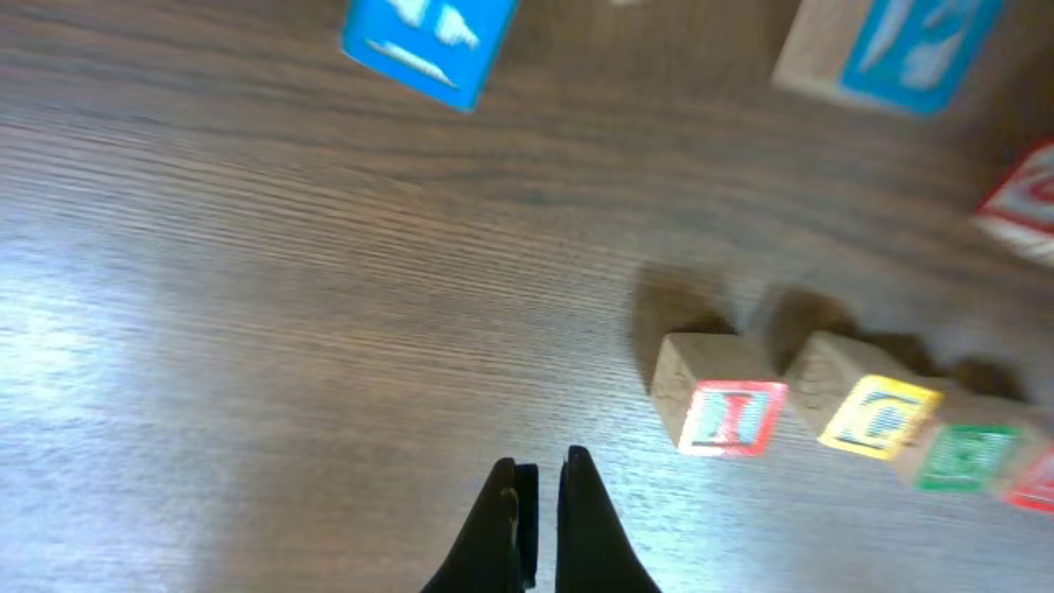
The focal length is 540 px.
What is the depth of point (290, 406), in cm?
18.7
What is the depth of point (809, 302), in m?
0.190
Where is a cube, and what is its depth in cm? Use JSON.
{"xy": [718, 389], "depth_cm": 16.5}
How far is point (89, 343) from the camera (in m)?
0.169
